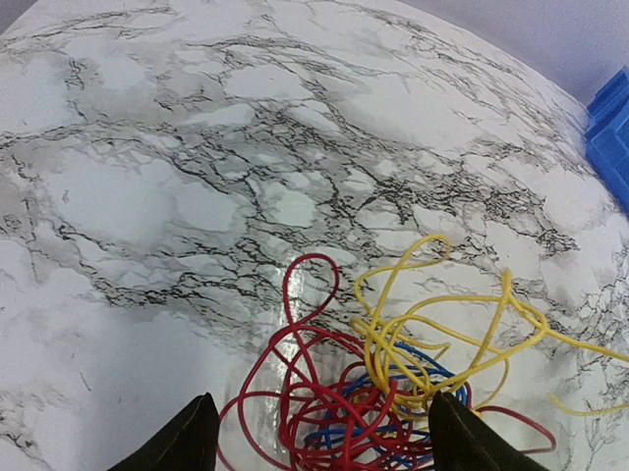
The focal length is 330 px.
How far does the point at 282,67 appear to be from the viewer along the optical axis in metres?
0.214

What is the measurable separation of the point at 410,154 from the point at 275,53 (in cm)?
12.5

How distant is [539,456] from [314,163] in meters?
0.231

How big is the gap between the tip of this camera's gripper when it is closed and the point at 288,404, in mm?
42

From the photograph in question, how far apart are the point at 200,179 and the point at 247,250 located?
4.6 cm

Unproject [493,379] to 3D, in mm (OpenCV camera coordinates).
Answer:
(99, 78, 161)

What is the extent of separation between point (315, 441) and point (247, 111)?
0.594 ft

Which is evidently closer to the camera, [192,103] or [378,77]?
[192,103]

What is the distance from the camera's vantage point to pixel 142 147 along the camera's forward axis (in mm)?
158

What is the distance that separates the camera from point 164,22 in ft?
0.677

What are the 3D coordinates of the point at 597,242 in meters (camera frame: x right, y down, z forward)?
(0.276, 0.001, 0.253)

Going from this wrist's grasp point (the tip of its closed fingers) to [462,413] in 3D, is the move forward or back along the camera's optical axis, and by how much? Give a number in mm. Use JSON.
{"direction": "back", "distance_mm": 18}

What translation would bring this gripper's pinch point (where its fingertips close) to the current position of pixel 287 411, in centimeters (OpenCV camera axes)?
(-1.5, 1.9, 3.4)

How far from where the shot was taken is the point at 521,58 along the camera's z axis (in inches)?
15.81

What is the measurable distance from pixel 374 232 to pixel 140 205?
4.82 inches

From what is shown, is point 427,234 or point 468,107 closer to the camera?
point 427,234

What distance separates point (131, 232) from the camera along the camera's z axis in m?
0.139

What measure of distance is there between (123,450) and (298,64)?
255 millimetres

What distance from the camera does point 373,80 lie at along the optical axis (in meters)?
0.236

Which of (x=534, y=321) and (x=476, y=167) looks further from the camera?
(x=476, y=167)

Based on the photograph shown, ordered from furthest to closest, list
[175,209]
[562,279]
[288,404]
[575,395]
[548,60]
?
[548,60] > [562,279] > [575,395] > [175,209] > [288,404]

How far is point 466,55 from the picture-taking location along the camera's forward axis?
1.047 feet

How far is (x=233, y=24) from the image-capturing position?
0.736 feet

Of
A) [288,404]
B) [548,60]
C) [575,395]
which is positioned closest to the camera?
[288,404]

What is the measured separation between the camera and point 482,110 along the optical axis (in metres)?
0.270

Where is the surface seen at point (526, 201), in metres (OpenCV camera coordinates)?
(0.167, -0.033, 0.234)

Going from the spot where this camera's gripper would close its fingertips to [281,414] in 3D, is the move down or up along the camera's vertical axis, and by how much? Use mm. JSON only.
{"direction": "down", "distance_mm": 20}
